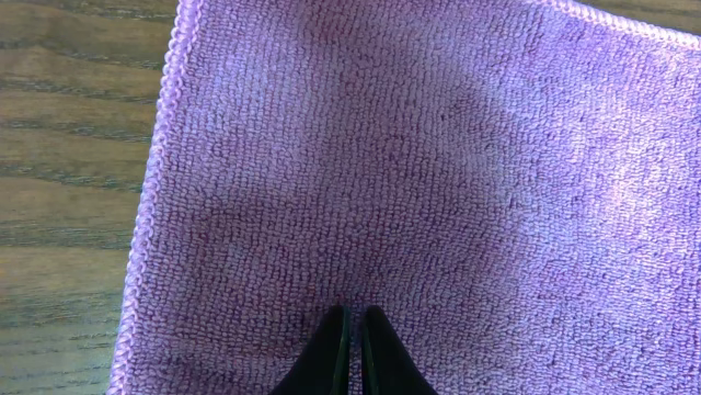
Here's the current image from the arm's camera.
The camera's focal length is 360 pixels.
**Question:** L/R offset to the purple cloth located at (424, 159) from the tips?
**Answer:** Right 2.1 centimeters.

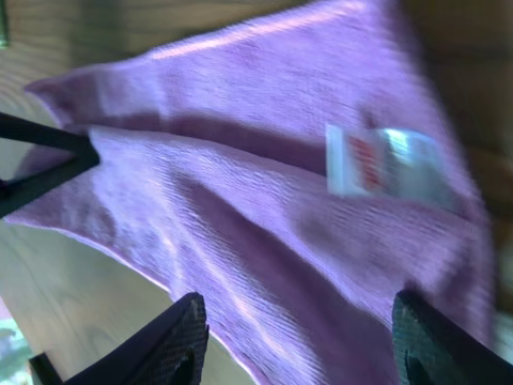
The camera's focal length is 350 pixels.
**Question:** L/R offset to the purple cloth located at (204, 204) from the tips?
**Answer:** Left 4.0 centimeters.

